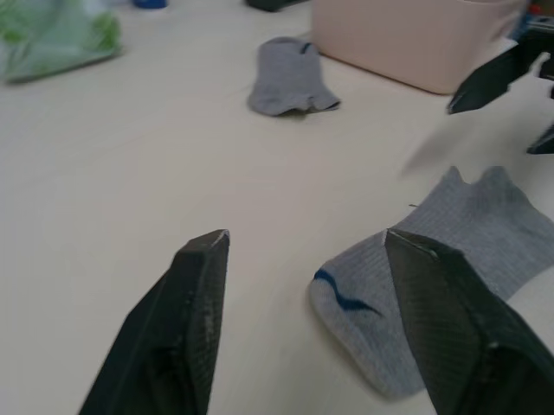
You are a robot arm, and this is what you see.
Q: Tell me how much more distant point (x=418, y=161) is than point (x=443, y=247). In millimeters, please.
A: 212
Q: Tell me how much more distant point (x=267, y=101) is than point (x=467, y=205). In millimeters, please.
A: 113
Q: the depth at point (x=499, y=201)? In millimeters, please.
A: 244
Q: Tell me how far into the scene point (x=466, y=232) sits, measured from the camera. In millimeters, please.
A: 220
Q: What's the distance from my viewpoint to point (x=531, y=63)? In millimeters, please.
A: 241
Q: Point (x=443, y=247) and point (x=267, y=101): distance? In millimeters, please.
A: 300
